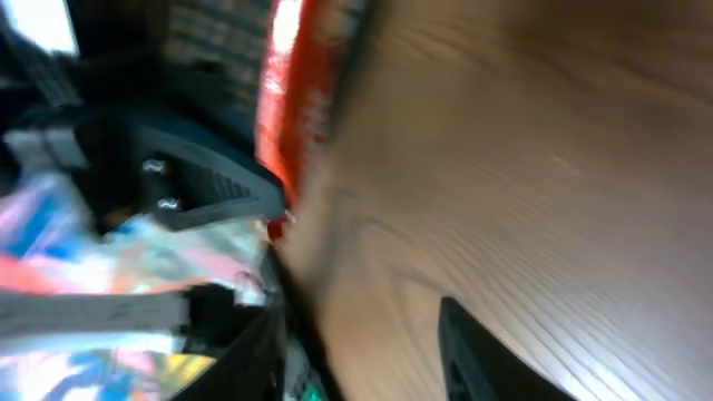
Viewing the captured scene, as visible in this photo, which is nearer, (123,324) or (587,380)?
(587,380)

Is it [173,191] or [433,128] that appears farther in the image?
[433,128]

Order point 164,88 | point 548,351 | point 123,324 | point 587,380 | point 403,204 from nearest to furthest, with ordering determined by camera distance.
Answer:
point 164,88 < point 587,380 < point 548,351 < point 403,204 < point 123,324

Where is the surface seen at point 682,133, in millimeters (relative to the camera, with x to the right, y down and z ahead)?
(178, -36, 194)

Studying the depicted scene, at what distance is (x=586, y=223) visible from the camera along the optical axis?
0.227 meters

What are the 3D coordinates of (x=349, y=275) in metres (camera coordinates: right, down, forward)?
(-0.005, 0.095, 0.449)

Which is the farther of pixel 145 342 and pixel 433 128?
pixel 145 342

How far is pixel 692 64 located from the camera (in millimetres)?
196

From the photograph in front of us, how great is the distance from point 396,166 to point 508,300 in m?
0.192

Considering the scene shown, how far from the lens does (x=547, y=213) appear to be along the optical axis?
24.9 centimetres

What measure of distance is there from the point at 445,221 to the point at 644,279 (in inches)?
6.07

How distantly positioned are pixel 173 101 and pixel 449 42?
0.297 m

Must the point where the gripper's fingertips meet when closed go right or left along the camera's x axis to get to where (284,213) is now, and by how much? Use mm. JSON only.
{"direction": "left", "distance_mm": 28}

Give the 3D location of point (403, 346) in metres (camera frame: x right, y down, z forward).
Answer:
(0.048, 0.142, 0.345)

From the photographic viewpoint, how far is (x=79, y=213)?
158mm

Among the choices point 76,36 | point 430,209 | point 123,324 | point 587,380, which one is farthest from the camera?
point 123,324

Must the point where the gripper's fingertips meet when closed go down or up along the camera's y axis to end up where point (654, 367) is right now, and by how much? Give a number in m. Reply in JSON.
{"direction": "down", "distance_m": 0.052}

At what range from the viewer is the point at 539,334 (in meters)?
0.238

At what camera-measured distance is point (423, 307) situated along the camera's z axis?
332mm

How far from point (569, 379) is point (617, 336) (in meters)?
0.040

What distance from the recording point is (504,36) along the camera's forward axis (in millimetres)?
309

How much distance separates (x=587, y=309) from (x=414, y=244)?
0.537 feet

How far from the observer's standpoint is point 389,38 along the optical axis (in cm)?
46.5

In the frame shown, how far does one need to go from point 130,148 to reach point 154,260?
3.331 ft

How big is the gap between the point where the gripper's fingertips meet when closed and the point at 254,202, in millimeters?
76

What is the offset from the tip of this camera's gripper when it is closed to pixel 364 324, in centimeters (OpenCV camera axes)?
(1.3, 10.5, 30.8)

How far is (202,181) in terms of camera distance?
153 mm
